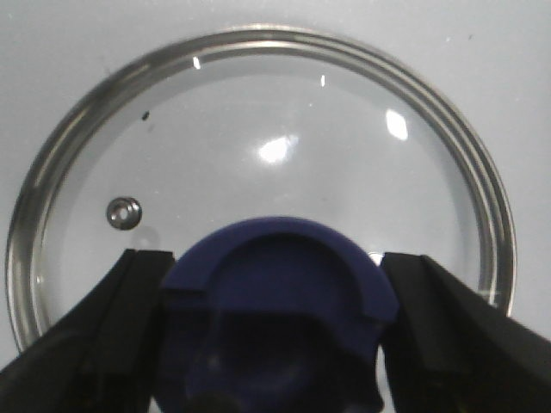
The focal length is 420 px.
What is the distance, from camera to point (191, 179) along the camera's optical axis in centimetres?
14.9

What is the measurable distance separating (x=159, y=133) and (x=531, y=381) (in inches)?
4.83

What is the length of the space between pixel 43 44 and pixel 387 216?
5.16 inches

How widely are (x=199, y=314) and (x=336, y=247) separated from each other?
0.110ft

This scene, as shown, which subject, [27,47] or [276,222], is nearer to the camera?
[276,222]

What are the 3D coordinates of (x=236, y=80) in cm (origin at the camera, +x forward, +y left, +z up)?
(14.5, 1.3, 3.7)

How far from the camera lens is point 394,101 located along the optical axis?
14.8 centimetres

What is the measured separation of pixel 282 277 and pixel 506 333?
0.045 metres

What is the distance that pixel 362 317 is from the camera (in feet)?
0.305

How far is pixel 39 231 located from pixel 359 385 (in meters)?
0.117

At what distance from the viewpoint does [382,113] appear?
5.85 inches

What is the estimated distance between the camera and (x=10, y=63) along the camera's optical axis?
141mm

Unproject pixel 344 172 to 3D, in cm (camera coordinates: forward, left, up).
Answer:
(15.1, -2.5, 0.6)

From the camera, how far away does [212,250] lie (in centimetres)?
9.4

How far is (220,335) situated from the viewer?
9.3 centimetres

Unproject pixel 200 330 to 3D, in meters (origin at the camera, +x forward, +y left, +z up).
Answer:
(0.093, 0.016, -0.031)

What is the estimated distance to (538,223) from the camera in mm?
158

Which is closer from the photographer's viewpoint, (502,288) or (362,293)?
(362,293)

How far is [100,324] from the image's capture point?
0.083 m

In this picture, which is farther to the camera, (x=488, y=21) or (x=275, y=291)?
(x=488, y=21)

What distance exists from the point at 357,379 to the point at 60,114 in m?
0.123
